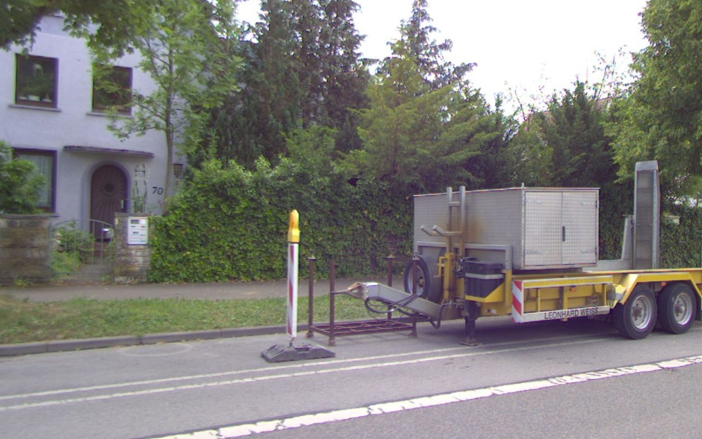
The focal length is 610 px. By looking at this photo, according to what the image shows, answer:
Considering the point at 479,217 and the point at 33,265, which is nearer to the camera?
the point at 479,217

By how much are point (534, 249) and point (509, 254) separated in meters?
0.33

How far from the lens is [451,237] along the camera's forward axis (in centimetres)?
845

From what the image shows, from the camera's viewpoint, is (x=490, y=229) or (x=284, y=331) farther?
(x=284, y=331)

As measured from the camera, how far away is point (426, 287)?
8590mm

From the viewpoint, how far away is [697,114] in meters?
12.9

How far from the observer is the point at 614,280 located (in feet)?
26.9

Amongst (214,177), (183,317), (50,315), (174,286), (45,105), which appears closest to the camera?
(50,315)

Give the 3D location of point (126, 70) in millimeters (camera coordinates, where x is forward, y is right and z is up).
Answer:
(19177, -6587, 4266)

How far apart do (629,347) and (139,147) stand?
15.6m

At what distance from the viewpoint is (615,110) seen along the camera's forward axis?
16.3 metres

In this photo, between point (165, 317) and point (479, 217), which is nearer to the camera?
point (479, 217)

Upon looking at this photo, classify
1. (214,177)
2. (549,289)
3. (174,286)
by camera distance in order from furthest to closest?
(214,177) > (174,286) > (549,289)

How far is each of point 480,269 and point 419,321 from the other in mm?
2183

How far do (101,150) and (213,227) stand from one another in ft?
25.6

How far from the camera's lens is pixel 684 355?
6898mm

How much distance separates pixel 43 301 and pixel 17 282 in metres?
3.10

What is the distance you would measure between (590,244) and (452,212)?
1956 millimetres

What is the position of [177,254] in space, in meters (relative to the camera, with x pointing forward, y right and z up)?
(12.51, -3.37, -0.66)

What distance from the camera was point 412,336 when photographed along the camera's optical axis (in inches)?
325

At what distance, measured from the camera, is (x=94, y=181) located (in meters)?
19.2

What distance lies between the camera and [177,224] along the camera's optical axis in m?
12.6

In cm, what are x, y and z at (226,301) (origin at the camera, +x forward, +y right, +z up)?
(987, -192, -124)
